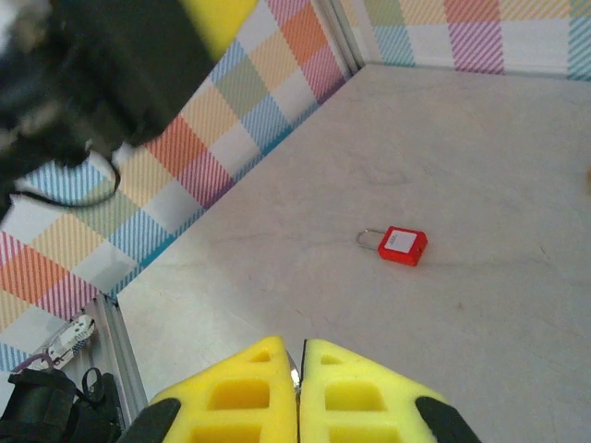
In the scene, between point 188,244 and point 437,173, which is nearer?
point 437,173

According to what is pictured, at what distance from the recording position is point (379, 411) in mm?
63

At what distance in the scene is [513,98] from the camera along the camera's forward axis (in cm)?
50.8

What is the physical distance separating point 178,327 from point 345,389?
0.523 metres

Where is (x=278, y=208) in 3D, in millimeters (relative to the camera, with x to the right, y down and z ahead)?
(-21, -25, 612)

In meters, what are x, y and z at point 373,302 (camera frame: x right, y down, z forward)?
(0.094, 0.091, 0.415)

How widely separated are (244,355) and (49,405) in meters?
0.435

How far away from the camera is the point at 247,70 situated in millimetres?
706

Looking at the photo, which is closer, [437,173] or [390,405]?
[390,405]

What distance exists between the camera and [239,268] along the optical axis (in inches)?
22.23

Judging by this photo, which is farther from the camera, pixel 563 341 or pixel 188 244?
pixel 188 244

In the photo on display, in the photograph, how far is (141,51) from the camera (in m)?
0.132

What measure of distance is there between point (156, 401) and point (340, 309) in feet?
1.258

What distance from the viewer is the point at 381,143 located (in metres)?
0.587

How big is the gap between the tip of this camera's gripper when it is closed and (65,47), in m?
0.146

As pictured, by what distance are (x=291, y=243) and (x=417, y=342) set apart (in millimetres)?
239

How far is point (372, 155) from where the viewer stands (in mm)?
580

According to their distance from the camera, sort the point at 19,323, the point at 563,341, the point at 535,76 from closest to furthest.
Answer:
1. the point at 563,341
2. the point at 535,76
3. the point at 19,323

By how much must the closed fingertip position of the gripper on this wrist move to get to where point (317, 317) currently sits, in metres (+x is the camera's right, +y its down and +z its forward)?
(0.030, 0.080, 0.345)

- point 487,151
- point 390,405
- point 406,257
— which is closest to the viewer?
point 390,405

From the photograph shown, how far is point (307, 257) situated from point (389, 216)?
0.124 meters

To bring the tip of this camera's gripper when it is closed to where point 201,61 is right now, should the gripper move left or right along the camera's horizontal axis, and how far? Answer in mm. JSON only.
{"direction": "left", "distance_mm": 36}

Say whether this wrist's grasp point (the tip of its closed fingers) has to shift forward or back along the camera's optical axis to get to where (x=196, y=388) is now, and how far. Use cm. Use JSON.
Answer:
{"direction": "back", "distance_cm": 2.6}

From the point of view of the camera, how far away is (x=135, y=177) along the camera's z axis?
66.9 cm

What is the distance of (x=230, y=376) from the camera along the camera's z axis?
7.2 centimetres

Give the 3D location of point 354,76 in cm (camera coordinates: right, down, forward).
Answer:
(13.5, -31.6, 77.8)

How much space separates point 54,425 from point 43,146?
1.162 feet
